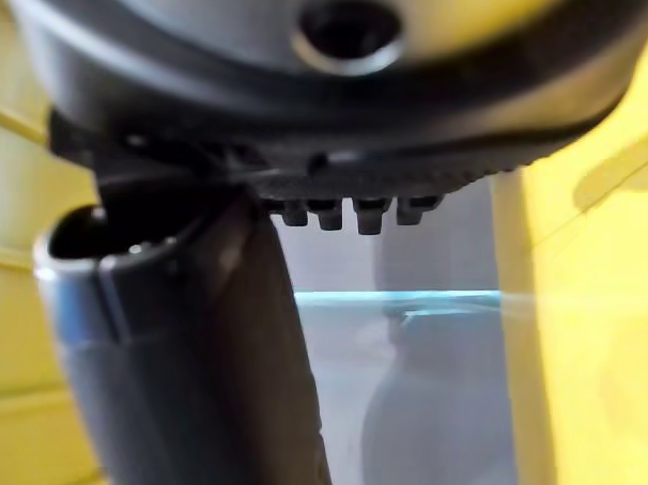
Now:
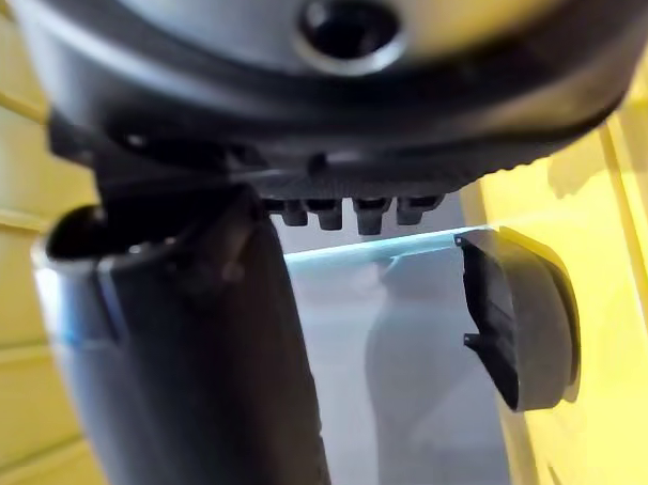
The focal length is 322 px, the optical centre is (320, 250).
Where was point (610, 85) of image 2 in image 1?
on the gripper
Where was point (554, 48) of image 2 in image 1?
on the gripper
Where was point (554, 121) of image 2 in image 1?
on the gripper
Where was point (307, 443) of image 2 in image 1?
on the gripper
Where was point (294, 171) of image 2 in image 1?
on the gripper
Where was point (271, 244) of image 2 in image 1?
on the gripper
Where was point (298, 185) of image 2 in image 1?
on the gripper
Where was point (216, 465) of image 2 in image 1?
on the gripper
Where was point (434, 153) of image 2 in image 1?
on the gripper
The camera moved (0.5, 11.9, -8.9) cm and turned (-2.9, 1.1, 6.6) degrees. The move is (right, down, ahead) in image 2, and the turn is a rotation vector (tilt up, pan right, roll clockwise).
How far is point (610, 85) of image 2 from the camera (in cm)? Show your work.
Match in image 1: it moves with the camera, so can't triangulate
Depth ≈ 6.1 cm
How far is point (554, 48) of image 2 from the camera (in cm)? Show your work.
Match in image 1: it moves with the camera, so can't triangulate
Depth ≈ 5.2 cm
